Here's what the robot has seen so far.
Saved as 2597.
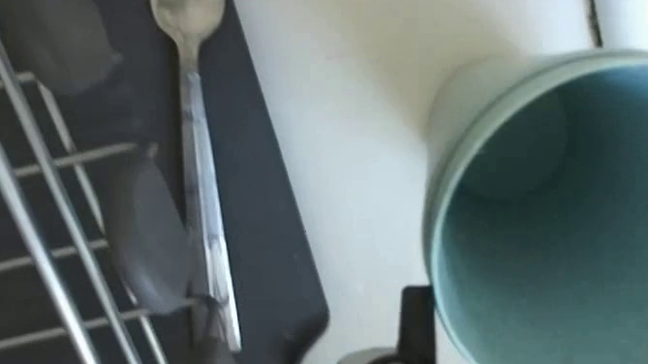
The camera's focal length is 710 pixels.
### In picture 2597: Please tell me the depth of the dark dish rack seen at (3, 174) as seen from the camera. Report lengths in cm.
19.5

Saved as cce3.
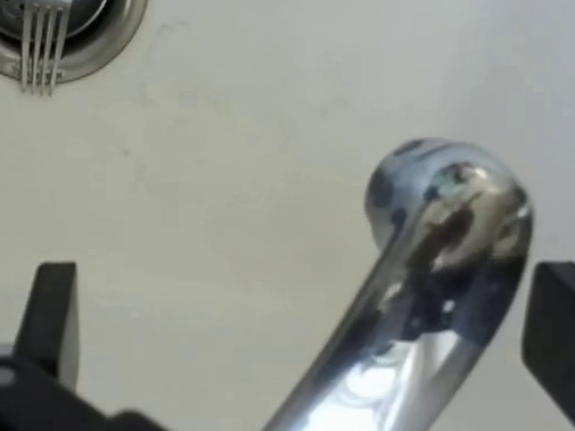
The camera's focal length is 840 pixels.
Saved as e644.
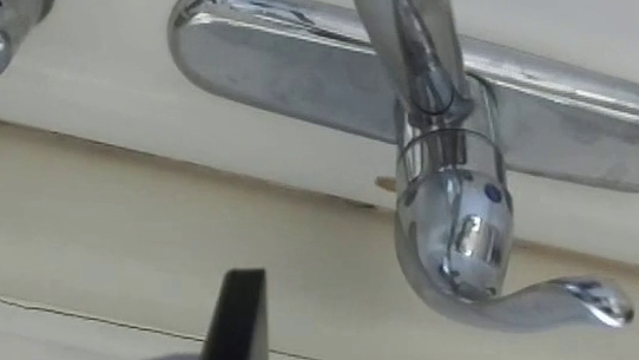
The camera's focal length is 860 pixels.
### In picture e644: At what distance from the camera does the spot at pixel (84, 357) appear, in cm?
40.5

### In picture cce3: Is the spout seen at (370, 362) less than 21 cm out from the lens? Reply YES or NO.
YES.

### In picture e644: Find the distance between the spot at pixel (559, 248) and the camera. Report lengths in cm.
49.1

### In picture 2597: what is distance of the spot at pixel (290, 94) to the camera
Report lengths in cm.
29.7

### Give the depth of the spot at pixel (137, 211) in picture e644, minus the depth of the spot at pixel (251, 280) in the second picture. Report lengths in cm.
-7.1

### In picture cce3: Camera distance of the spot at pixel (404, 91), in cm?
52.1

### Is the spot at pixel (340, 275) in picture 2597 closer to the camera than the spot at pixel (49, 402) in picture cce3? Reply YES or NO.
NO.

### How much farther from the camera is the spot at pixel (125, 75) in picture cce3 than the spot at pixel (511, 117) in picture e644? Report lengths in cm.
6.2

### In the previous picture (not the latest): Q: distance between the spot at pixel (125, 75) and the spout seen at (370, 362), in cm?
34.4

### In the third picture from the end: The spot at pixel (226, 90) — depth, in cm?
28.5

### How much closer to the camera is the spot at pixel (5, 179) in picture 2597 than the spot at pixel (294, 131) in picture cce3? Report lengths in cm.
31.4

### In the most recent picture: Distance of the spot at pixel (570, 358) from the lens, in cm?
46.2

